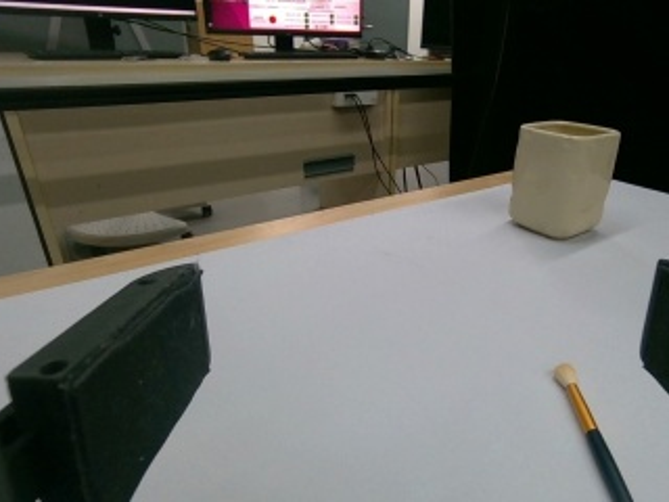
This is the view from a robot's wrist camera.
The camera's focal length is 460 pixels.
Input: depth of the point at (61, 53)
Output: It's about 1401 mm away.
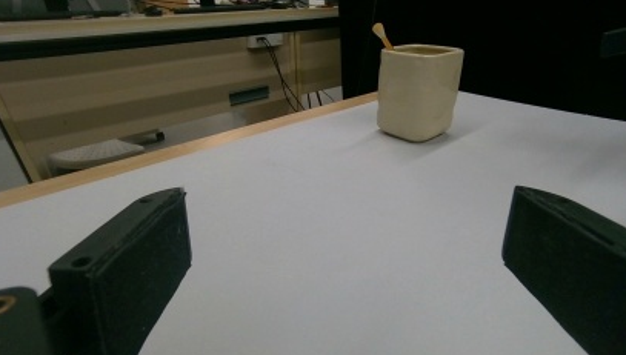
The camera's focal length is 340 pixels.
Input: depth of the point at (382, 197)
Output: It's about 318 mm away.
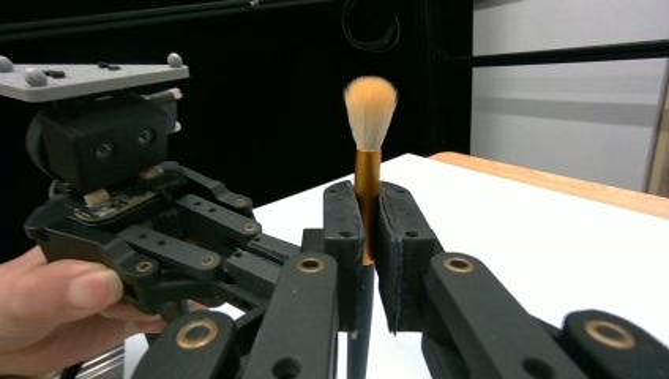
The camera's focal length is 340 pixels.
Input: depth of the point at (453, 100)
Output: It's about 1495 mm away.
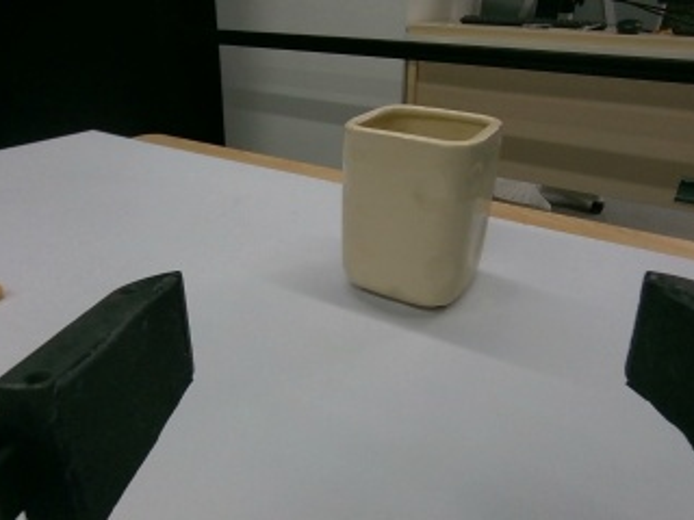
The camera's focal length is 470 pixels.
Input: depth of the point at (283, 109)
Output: It's about 1746 mm away.
